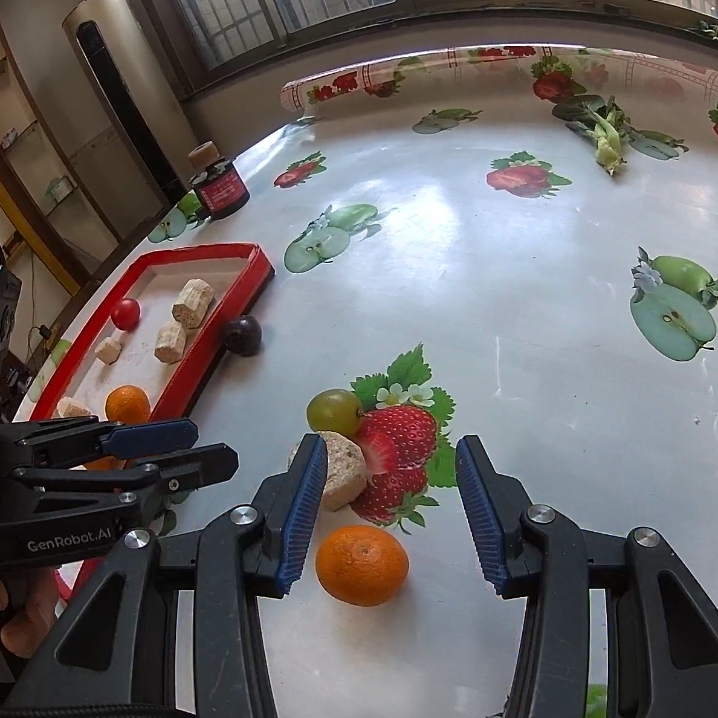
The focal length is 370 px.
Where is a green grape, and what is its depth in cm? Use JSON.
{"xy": [333, 411], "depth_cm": 17.2}
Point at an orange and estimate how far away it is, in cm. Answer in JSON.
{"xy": [360, 563], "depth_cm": 12.0}
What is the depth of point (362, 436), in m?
0.18
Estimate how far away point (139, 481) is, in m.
0.11
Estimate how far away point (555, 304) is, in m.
0.20
